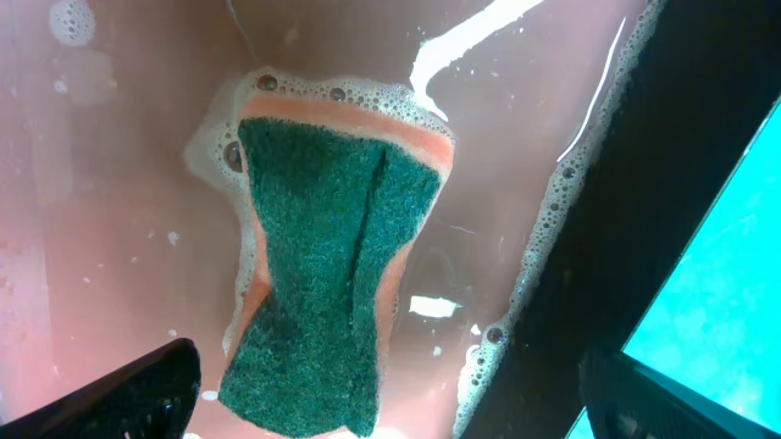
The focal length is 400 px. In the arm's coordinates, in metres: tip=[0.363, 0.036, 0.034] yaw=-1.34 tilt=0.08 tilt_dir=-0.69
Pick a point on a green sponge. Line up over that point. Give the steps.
Green sponge: at (330, 268)
Spot straight below the gripper: (386, 333)
Offset right in the image: about -0.014 m
Offset up in the image: about 0.021 m
Image right, in the arm's axes = (cos(yaw), sin(yaw)) = (cos(-1.34), sin(-1.34)) = (0.229, -0.973)
Image up, in the arm's axes = (-sin(yaw), cos(yaw)) = (0.973, 0.229)
Move = offset right * image right + offset up * image up = -0.014 * (0.229, -0.973) + 0.021 * (0.973, 0.229) = (0.017, 0.018) m
New position = tip + move = (0.363, 0.036) + (0.017, 0.018) = (0.380, 0.054) m
Distance to move = sqrt(0.017^2 + 0.018^2) = 0.025 m
Lined up before the move (within 0.02 m)? 0.025 >= 0.02, so no
